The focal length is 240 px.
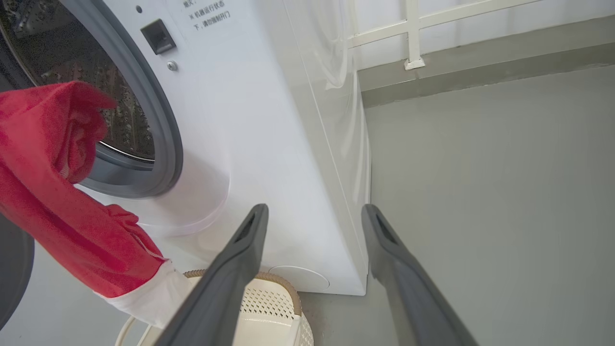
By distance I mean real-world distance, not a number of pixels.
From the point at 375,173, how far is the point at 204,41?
1.822 ft

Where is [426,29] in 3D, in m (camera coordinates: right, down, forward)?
(0.481, -0.568, 0.923)

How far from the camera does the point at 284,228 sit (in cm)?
29.9

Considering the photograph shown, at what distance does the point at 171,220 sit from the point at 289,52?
0.332 meters

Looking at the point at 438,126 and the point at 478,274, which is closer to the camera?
the point at 478,274

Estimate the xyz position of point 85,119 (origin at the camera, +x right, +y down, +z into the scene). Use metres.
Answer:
(-0.232, -0.055, 0.241)

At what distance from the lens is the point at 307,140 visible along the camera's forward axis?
202mm

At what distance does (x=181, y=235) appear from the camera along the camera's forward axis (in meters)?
0.377

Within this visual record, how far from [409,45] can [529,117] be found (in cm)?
47.0

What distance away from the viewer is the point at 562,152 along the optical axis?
0.497m

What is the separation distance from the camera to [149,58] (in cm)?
19.8

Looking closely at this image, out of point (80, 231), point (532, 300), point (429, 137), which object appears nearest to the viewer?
point (80, 231)

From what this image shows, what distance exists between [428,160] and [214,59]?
1.958 ft

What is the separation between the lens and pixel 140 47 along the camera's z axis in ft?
0.631

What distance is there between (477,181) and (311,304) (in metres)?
0.446

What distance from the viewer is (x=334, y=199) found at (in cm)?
26.4

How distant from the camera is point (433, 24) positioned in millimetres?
840

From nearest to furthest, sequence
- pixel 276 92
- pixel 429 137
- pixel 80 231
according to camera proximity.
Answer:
pixel 276 92 < pixel 80 231 < pixel 429 137

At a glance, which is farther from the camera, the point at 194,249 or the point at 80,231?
the point at 194,249

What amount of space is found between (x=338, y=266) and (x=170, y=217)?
0.273 metres

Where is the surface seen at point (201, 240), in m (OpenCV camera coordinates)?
(-0.167, 0.111, 0.374)

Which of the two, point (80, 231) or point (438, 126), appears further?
point (438, 126)

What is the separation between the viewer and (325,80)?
267mm
